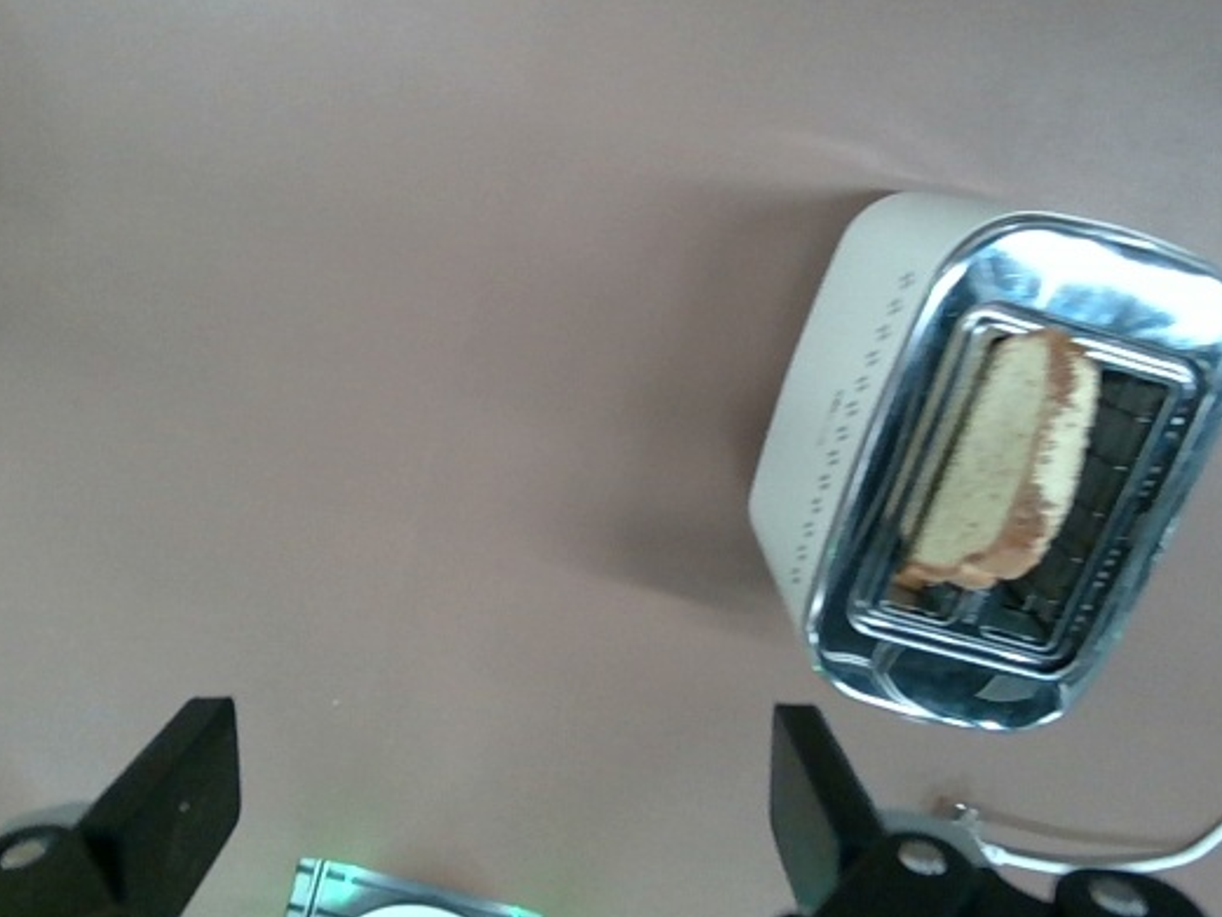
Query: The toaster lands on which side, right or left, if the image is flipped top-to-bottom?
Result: right
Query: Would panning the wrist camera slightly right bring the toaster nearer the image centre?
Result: yes
